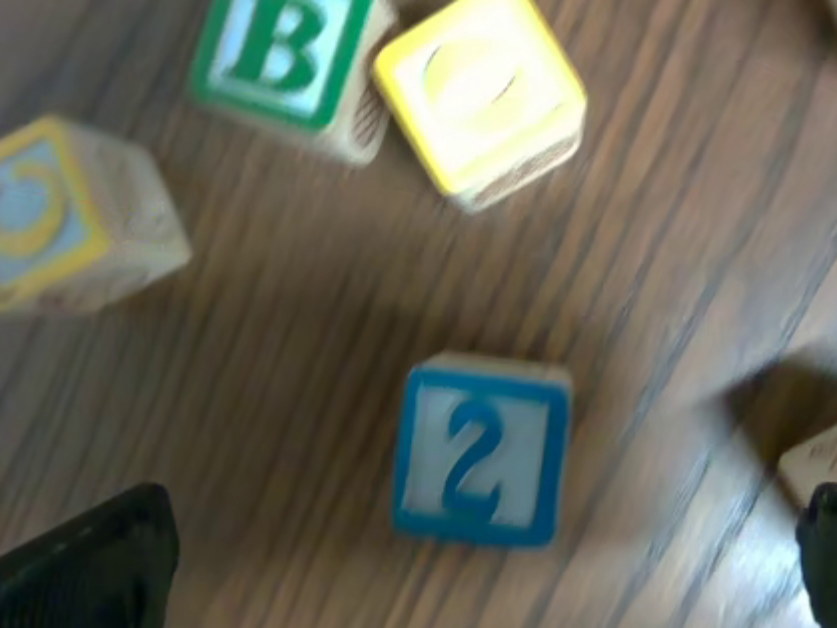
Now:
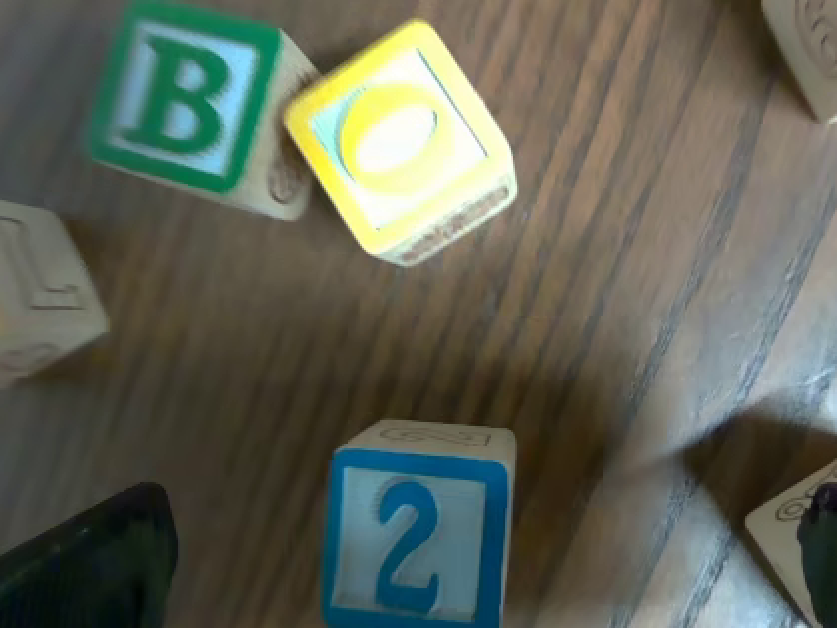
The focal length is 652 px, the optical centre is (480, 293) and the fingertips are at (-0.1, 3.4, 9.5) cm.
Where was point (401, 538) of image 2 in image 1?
[468, 450]
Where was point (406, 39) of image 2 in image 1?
out of view
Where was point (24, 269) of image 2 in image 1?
[125, 198]
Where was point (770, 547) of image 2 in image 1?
[801, 484]
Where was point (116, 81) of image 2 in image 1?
[222, 23]
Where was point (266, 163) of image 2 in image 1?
[353, 105]
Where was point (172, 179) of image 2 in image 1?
[268, 116]
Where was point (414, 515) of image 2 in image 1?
[480, 430]
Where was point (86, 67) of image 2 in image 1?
[177, 17]
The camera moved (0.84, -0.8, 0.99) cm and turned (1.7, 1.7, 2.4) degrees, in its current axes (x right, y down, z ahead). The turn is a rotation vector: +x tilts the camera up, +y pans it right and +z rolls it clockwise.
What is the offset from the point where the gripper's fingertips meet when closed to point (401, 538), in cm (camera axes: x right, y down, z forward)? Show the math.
Same point in image 1: (468, 450)
Lens distortion: small
Without the rotation = (468, 450) rotated by (-1.7, -1.7, -2.4) degrees = (456, 472)
Parallax in y = 472 − 538 = -66 px
Pixels from centre = 472 − 293 = 179 px
Depth = (focal length × move down − pixels from centre × move ahead) ÷ parallax = (652 × (-0.8) − 179 × 0.99) ÷ (-66) = (-521.6 − 177.21) ÷ (-66) = -698.81 ÷ (-66) = 10.6 cm
Right of the camera = (x − centre x) × depth ÷ focal length = (401 − 480) × 10.6 ÷ 652 = -1.3 cm
Down from the camera = (y − centre y) × depth ÷ focal length = (538 − 293) × 10.6 ÷ 652 = 4.0 cm
From the fingertips = (right, down, depth) − fingertips = (-1.3, 4.0, 10.6) − (-0.1, 3.4, 9.5) = (-1.2, 0.6, 1.1) cm
Between the fingers? maybe
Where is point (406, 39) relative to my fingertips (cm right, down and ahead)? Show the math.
Same point in image 1: out of view, so can't triangulate
Estimated depth ≈ 10.7 cm
Right of the camera = (x − centre x) × depth ÷ focal length = (406 − 480) × 10.7 ÷ 652 = -1.2 cm
Down from the camera = (y − centre y) × depth ÷ focal length = (39 − 293) × 10.7 ÷ 652 = -4.2 cm
From the fingertips = (right, down, depth) − fingertips = (-1.2, -4.2, 10.7) − (-0.1, 3.4, 9.5) = (-1.1, -7.6, 1.2) cm
Between the fingers? no
